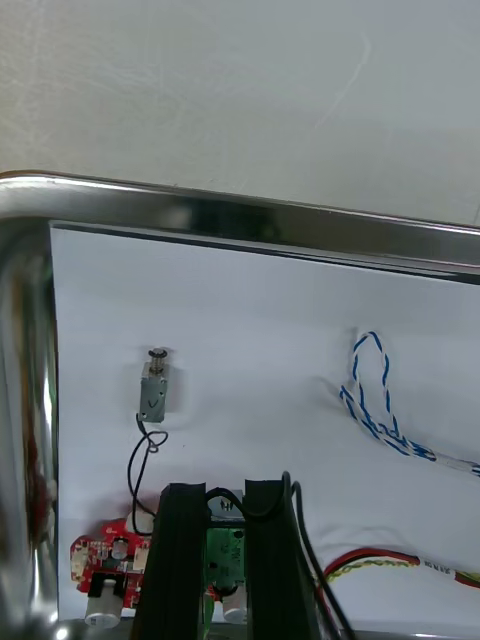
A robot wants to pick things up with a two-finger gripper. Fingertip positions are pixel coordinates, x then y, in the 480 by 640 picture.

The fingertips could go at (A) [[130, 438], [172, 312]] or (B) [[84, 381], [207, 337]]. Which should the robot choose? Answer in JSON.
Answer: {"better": "A", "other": "slips"}

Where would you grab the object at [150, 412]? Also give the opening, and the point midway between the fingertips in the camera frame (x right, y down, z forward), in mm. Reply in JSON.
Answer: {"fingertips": [[115, 376], [197, 385]], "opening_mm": 32, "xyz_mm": [-29, 28, 155]}

